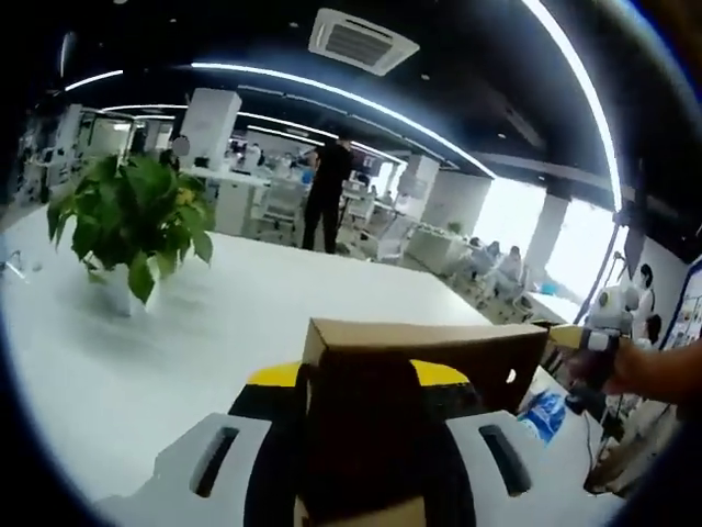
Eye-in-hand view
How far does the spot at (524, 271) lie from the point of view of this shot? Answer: 3.00 m
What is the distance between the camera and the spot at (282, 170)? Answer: 5.04 m
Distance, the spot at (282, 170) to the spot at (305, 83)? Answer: 2.24 m
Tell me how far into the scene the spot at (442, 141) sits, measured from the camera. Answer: 4.11 m
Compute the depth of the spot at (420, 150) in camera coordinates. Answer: 5.62 m
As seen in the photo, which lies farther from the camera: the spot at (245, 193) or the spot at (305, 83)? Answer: the spot at (305, 83)
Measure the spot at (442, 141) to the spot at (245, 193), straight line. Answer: 3.86 m
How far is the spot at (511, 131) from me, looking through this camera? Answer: 2.64 m
